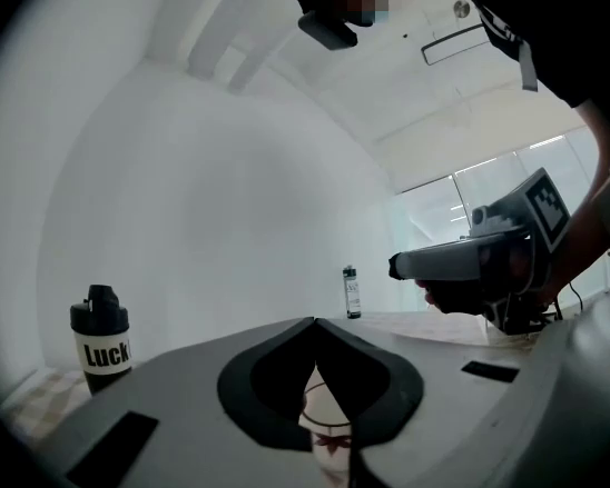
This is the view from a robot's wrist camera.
Depth comparison of point 345,203 and point 275,158: the farther is point 345,203.
Of point 326,156 and the slim bottle seen at 351,291, the camera is farther from point 326,156.
Between point 333,81 and point 419,218, the one that comes first in depth is point 333,81.
